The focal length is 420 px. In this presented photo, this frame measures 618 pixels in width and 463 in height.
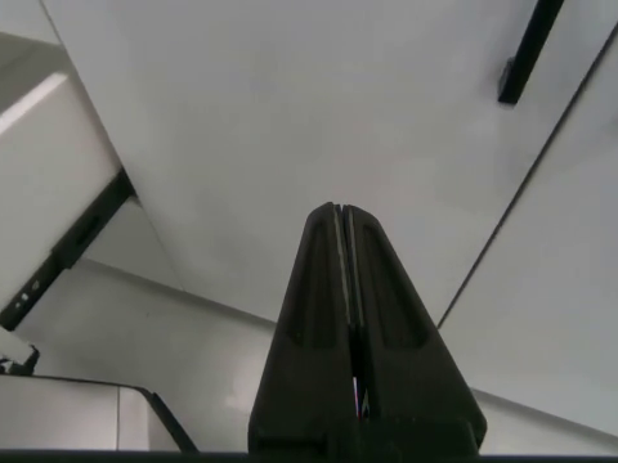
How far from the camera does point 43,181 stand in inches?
16.43

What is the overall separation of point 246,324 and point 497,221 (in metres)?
0.54

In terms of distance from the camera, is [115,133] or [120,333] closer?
[115,133]

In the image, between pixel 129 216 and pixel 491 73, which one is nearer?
pixel 491 73

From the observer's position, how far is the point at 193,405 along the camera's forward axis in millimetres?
711

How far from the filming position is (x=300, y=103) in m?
0.34

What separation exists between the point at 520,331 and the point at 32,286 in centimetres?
55.5

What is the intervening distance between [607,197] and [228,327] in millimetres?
639

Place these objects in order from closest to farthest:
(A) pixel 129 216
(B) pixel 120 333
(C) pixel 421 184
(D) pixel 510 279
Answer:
(C) pixel 421 184 < (D) pixel 510 279 < (A) pixel 129 216 < (B) pixel 120 333

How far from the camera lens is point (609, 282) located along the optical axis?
1.299 ft

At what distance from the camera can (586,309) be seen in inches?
17.25

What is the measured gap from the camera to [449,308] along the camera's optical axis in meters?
0.52

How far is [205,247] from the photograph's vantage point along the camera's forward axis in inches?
22.63

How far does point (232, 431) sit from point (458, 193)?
0.55 m

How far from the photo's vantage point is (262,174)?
421mm

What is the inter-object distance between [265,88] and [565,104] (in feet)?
0.71

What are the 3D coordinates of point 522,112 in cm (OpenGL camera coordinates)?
(14.8, 8.3, -29.0)

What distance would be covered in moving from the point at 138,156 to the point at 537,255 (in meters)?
0.42

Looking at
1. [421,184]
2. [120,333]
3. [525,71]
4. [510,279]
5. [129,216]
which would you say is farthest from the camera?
[120,333]

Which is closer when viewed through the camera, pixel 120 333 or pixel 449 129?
pixel 449 129

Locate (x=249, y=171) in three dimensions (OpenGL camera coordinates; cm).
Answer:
(-6.0, 6.0, -42.3)

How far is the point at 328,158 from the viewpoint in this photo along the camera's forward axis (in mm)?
378

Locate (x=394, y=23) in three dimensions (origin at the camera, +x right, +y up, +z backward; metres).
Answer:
(0.055, 0.133, -0.268)
